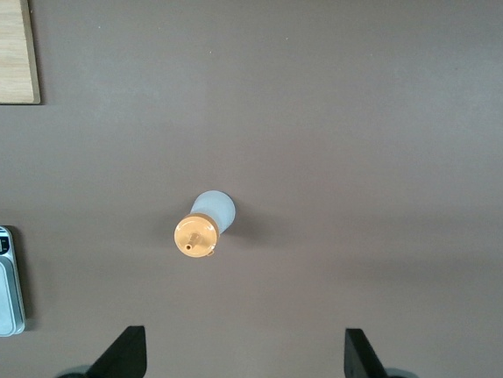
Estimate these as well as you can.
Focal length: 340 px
[request] how far is the sauce bottle at column 205, row 226 in front of gripper along the direction its pointing
1. 5.9 inches
2. 9.9 inches
3. 28.4 inches
4. 16.8 inches
[reply] 2.
[request] Compute the x-y correction (end-effector frame, no approach) needed to point the gripper at the sauce bottle at column 205, row 226.
1. right 2.6 inches, up 0.5 inches
2. left 2.6 inches, up 0.5 inches
[reply] 2.
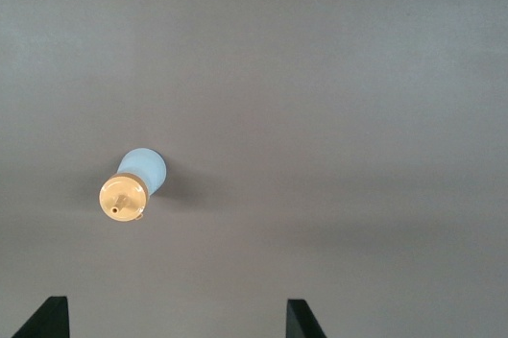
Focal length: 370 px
[request] how far is the sauce at column 131, row 187 in front of gripper along the direction its pointing
1. 9.9 inches
2. 18.6 inches
[reply] 1.
[request] Compute the x-y correction (end-effector frame, no approach) needed to point the gripper at the sauce at column 131, row 187.
1. left 2.7 inches, up 0.5 inches
2. right 2.7 inches, up 0.5 inches
[reply] 1.
